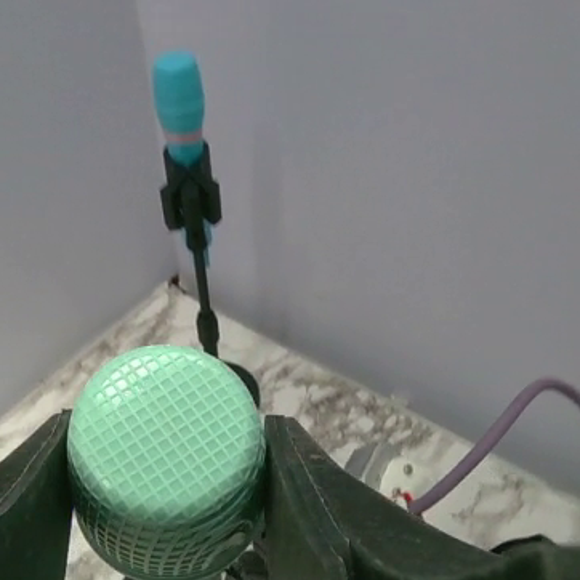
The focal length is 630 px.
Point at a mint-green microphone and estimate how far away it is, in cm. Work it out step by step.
Position in the image: (164, 435)
Edge pixels: (72, 485), (263, 485)
Size in the image = 263 − 72 = 191 px
Physical size ≈ 3.8 cm
Distance from the camera = focal length × physical size / size in the image = 630 × 3.8 / 191 = 12.5 cm
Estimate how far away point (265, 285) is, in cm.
86.3
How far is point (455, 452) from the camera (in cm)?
71.9
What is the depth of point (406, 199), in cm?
62.7
